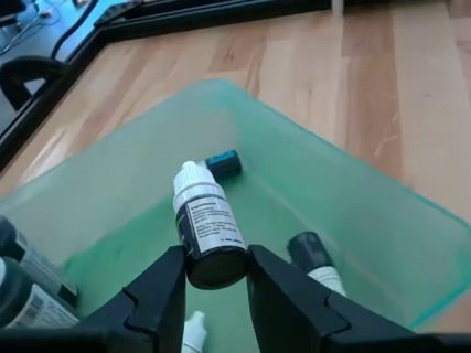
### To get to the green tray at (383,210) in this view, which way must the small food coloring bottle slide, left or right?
Right

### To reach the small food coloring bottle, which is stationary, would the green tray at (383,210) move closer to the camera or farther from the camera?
Closer

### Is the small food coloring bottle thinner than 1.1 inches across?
Yes

